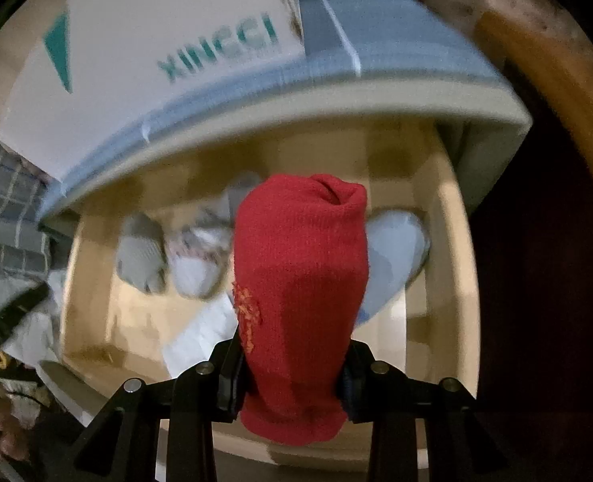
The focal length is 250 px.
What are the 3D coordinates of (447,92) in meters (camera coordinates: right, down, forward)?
(0.078, -0.079, 0.093)

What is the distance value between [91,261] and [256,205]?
0.326 metres

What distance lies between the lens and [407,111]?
0.319 feet

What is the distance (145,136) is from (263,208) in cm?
12.1

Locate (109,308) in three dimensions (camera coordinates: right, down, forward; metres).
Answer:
(-0.273, 0.093, 0.275)

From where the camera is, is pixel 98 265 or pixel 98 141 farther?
pixel 98 265

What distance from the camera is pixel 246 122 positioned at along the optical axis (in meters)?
0.118

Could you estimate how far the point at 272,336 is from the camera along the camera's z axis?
0.263 feet

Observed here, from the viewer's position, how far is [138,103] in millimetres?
130

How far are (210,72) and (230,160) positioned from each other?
181 mm

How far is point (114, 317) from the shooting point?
267mm

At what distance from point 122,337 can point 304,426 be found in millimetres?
295

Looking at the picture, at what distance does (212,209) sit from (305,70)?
17.8cm

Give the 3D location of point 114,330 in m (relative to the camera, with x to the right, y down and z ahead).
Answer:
(-0.256, 0.121, 0.261)

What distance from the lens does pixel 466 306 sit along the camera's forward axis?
0.121 meters

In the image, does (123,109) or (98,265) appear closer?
(123,109)

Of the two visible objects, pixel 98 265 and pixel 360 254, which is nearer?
pixel 360 254

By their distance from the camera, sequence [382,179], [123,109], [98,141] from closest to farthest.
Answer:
[123,109] < [98,141] < [382,179]

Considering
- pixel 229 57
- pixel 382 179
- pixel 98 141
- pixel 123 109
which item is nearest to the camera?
pixel 229 57

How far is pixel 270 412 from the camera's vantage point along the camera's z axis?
8.6cm

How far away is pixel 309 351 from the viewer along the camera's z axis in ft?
0.259

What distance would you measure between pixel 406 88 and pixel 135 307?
0.351m

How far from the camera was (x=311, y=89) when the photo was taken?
111mm
